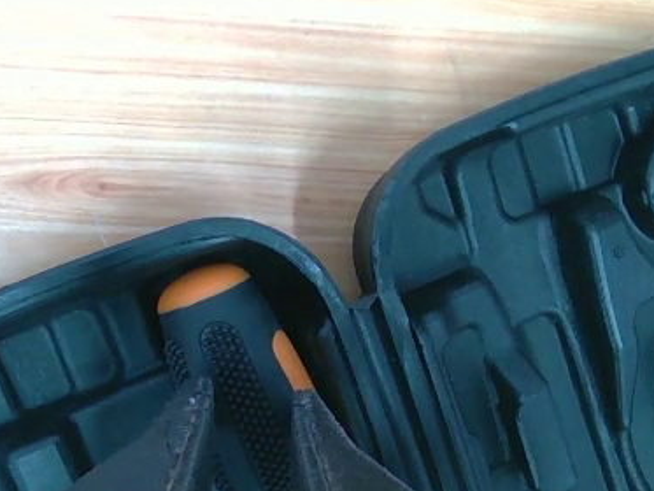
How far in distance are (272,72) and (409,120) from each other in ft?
0.123

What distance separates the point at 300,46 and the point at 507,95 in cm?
5.8

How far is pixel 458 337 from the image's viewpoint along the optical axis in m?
0.166

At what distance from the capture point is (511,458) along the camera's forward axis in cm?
17.2

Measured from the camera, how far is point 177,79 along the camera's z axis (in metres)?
0.165

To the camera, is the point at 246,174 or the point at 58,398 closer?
the point at 58,398

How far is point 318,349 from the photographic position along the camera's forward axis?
15.7 centimetres

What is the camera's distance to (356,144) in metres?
0.179

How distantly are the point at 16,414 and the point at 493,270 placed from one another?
11.9 cm

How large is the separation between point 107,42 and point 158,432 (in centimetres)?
9.7

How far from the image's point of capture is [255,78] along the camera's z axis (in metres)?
0.171

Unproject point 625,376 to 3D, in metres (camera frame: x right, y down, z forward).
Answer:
(0.077, 0.034, 0.183)

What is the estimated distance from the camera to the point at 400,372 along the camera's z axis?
15.9 centimetres

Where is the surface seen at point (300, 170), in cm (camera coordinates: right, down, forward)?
(-0.7, -1.8, 17.5)

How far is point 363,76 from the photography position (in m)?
0.179

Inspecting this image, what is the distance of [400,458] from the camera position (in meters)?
0.156

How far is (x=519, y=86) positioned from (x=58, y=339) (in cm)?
13.5

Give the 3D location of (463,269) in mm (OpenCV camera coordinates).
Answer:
(33, 6, 172)

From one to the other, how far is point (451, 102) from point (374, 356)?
7.2 centimetres
